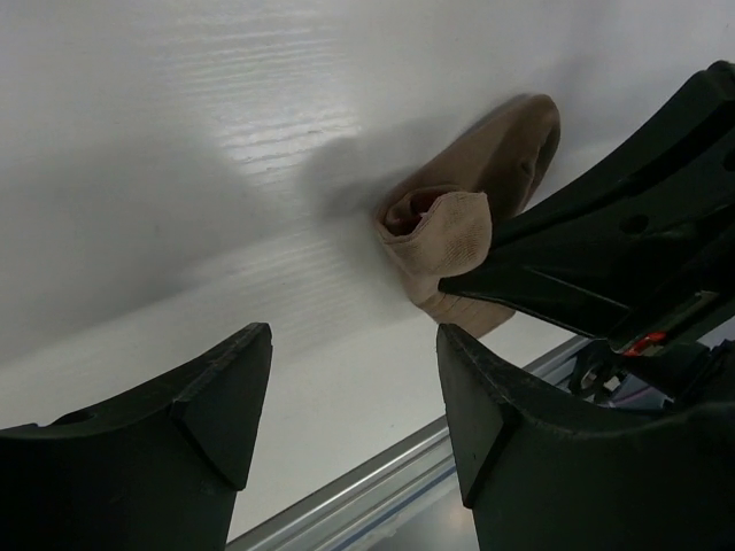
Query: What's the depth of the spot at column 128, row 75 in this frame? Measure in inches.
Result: The spot at column 128, row 75 sits about 5 inches away.
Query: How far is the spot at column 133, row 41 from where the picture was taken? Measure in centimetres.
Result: It's about 12 centimetres away.
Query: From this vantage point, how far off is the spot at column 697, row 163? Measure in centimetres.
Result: 15 centimetres from the camera.
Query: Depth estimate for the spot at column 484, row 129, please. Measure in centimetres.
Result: The depth is 21 centimetres.
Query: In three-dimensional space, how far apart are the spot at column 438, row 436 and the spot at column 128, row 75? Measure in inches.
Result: Close to 12 inches.
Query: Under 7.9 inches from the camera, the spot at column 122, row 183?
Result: Yep.
